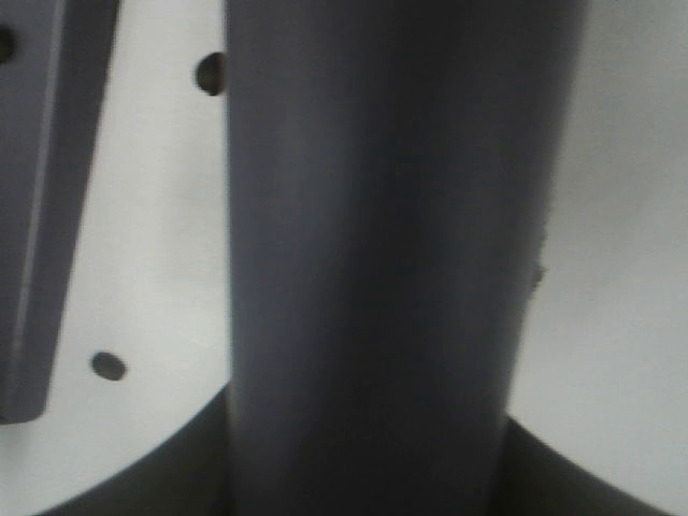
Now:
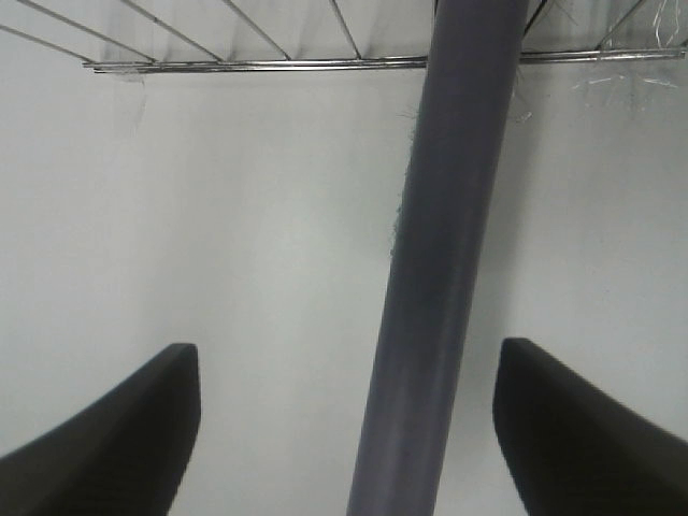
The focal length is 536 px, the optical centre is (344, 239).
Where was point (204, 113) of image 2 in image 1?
out of view
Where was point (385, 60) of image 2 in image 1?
out of view
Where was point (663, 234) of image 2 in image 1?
out of view
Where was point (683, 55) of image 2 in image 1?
out of view
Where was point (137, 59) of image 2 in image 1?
out of view
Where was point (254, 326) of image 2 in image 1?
out of view
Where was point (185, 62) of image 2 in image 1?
out of view
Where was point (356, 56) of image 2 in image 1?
out of view
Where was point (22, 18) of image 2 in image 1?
out of view
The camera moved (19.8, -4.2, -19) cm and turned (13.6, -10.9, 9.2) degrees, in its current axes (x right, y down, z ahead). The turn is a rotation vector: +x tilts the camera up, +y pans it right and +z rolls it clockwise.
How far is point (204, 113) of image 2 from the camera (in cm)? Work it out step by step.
Match in image 1: out of view, so can't triangulate
Depth ~ 28.9 cm
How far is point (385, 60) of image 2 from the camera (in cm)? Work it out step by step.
Match in image 1: out of view, so can't triangulate
Depth ~ 26.8 cm
